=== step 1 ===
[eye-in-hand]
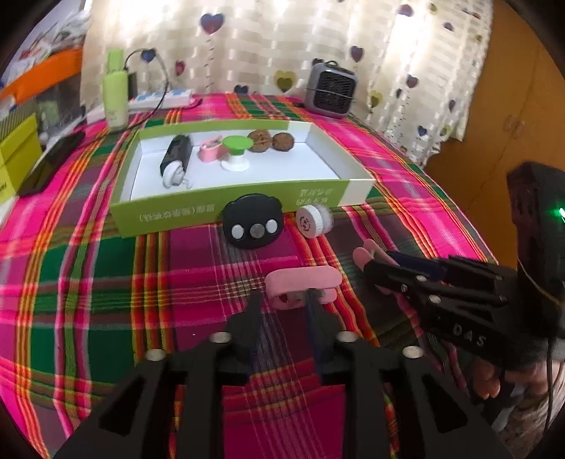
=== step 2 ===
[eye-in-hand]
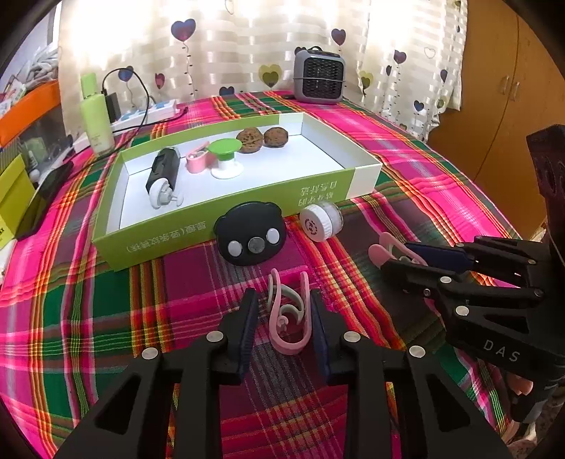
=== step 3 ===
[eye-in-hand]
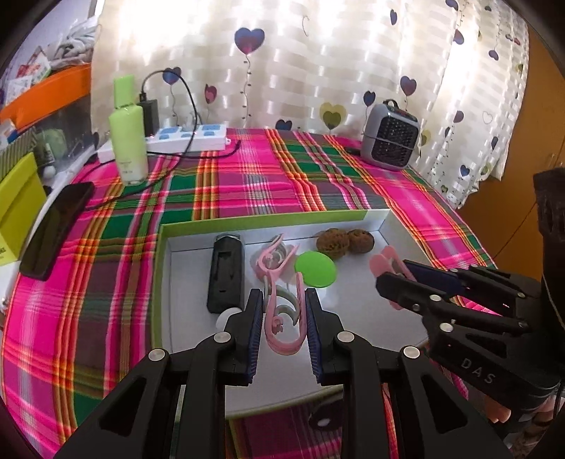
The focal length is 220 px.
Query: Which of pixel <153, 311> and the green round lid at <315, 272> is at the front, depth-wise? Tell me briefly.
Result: Pixel <153, 311>.
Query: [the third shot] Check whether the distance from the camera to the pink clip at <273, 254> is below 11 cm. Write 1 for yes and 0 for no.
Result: 0
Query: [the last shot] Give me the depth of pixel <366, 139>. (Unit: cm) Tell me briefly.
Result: Roughly 37.0 cm from the viewpoint.
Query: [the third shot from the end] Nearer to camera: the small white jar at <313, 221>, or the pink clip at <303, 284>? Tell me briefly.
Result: The pink clip.
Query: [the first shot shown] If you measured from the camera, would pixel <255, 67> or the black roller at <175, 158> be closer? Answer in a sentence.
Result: The black roller at <175, 158> is the nearer one.
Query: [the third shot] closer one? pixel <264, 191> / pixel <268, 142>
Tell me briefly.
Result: Pixel <264, 191>, I think.
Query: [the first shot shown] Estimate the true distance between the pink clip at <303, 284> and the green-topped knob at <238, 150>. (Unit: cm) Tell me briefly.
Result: Just about 15.6 cm.
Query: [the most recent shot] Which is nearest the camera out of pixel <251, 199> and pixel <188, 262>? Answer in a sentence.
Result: I'd say pixel <188, 262>.
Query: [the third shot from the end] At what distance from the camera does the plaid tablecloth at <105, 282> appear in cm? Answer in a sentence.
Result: The depth is 11.6 cm.
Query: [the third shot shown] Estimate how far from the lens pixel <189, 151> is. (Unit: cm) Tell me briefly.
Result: Looks like 32.2 cm.
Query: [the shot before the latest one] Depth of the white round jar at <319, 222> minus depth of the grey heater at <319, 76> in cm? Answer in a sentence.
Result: That's about -22.4 cm.
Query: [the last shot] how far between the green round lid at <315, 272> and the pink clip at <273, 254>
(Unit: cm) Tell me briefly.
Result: Roughly 4.2 cm.
